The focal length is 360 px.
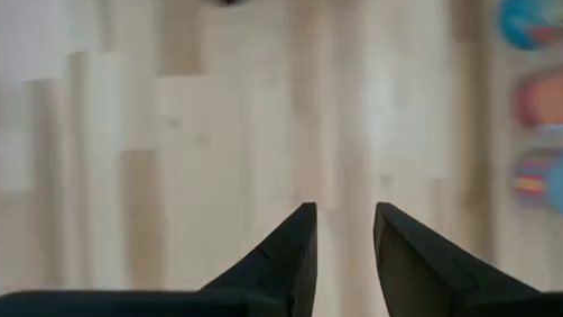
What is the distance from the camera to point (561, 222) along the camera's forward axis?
13.60 inches

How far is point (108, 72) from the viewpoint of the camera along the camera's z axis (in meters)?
0.38

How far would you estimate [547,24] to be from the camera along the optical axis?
28.5cm

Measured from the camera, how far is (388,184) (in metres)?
0.39

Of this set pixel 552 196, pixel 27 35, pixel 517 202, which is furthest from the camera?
pixel 27 35

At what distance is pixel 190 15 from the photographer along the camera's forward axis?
1.256 feet

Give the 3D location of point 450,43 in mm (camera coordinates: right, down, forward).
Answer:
(185, -126, 384)

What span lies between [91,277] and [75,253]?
0.03 metres

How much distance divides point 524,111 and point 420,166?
0.373 ft

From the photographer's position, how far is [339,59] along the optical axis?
0.39 meters

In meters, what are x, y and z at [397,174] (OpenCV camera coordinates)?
(0.127, 0.018, 0.388)

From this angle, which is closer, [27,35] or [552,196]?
[552,196]

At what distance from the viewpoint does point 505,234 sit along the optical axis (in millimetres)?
345

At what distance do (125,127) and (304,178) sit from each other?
0.19m

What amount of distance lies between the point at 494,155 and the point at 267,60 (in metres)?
0.25

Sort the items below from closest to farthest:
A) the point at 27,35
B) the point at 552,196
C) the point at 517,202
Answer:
the point at 552,196, the point at 517,202, the point at 27,35

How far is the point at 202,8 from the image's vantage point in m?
0.38

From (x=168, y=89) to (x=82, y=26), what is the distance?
105 mm

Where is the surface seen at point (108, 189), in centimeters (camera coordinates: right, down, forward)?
(-17.5, 3.1, 38.7)

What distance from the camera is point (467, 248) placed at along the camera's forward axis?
0.39m

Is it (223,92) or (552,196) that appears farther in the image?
(223,92)

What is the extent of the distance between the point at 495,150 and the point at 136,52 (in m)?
0.37
